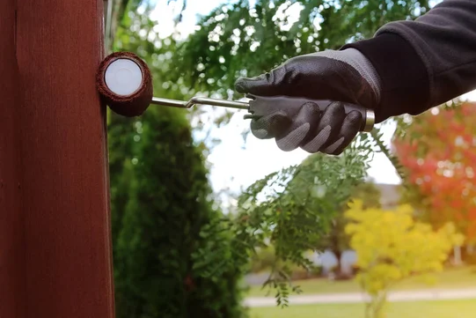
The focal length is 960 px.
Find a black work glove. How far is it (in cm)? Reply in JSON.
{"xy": [316, 85], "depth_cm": 123.8}
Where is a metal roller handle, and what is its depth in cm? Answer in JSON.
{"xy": [271, 107], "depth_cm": 123.8}
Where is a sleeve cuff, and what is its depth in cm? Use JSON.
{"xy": [396, 75], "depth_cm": 128.4}
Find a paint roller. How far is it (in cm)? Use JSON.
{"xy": [139, 94], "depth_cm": 114.1}
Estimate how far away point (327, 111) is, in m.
1.248
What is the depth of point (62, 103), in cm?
111.0
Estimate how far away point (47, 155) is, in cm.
110.3
